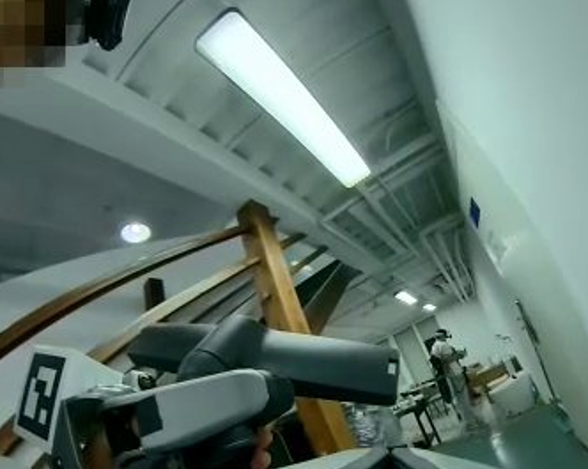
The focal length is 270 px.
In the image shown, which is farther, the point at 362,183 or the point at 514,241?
the point at 362,183

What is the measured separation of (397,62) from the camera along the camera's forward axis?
4.956 ft

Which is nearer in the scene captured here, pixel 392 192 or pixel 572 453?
pixel 572 453

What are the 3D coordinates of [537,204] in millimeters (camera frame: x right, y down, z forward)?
(798, -160, 686)

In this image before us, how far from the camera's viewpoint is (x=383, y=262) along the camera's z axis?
3.261 meters

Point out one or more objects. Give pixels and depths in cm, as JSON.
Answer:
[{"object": "nozzle", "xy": [296, 365], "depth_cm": 18.0}]

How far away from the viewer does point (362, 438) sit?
144.8 centimetres

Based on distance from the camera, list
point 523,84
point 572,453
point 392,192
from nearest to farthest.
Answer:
point 523,84 → point 572,453 → point 392,192

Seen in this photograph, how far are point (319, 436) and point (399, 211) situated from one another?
213.5 centimetres

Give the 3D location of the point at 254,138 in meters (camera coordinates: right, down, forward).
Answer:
(-0.264, -0.600, 1.802)

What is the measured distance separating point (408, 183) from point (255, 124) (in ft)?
4.310

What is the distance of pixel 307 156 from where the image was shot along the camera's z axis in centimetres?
201.0

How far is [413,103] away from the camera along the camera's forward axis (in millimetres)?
1745

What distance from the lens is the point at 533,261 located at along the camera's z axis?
2.866ft

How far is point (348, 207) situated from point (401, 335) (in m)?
3.194

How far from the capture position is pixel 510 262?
1219 mm

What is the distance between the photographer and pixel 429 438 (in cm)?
247.4

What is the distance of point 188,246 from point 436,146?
5.716 ft
